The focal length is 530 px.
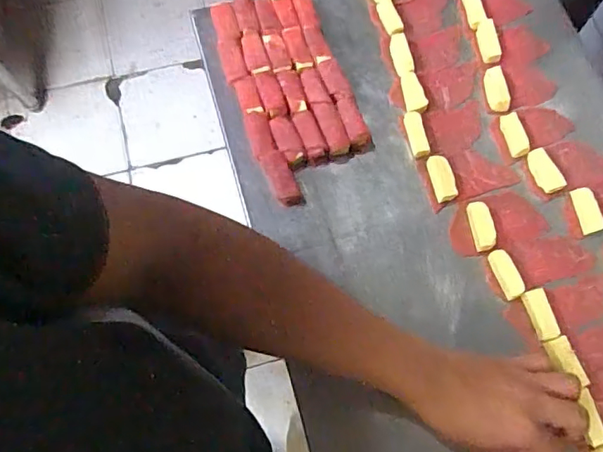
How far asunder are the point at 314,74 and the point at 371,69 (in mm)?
68

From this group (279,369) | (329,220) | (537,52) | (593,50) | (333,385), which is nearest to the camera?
(333,385)

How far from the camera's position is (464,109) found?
566 mm

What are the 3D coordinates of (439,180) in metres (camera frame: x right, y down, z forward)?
(0.146, -0.048, 0.539)

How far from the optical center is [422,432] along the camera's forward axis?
0.472 m

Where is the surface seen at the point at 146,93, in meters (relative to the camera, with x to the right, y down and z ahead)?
(-0.480, -0.419, 1.705)

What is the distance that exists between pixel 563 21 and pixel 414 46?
19.4 centimetres

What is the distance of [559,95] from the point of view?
0.562 m

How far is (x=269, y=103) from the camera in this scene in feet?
1.800

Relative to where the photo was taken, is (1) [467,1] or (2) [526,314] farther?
(1) [467,1]

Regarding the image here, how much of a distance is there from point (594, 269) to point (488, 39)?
0.280 metres

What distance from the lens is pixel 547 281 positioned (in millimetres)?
511

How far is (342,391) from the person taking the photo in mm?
477

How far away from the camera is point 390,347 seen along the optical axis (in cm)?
40.2

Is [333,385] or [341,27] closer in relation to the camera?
[333,385]

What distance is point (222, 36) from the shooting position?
0.581m

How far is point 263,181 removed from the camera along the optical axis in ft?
1.749

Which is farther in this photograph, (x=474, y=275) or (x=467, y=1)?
(x=467, y=1)

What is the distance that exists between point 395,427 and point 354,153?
272 mm

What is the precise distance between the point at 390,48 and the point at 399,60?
0.018 metres

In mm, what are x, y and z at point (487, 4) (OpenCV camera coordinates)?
(220, -260, 593)

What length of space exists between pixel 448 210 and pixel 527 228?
8.5 centimetres

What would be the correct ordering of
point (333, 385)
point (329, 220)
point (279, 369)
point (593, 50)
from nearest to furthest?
point (333, 385), point (329, 220), point (593, 50), point (279, 369)
